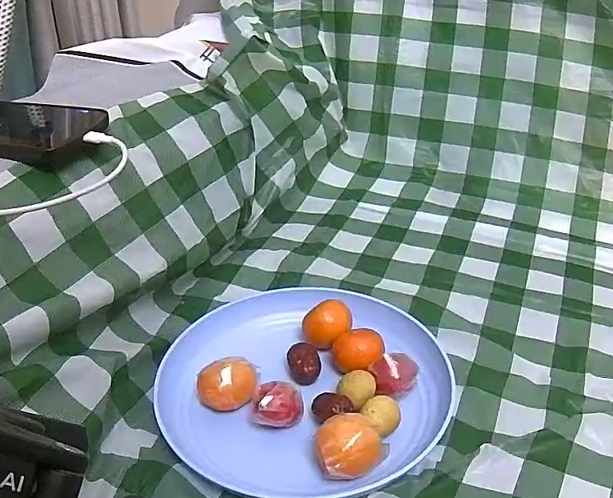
So which is further, point x=359, y=39 or point x=277, y=363? Answer: point x=359, y=39
I need to know which of point x=412, y=225 and point x=170, y=130 is farther from the camera. Answer: point x=412, y=225
Distance from camera to point x=179, y=31: does it exceed 250 millimetres? Answer: Yes.
